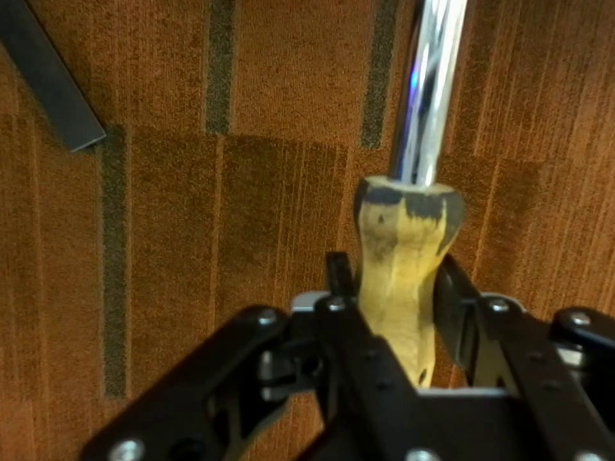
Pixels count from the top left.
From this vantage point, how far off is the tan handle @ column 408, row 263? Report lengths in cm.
Roughly 14.8 cm.
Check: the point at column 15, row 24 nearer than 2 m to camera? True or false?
true
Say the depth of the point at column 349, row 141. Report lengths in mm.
Somewhere near 1010 mm.
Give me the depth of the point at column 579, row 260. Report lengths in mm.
1235 mm, roughly.
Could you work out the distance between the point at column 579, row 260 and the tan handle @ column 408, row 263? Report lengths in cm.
127.8 cm or so.
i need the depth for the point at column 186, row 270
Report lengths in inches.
Close to 40.2 in.
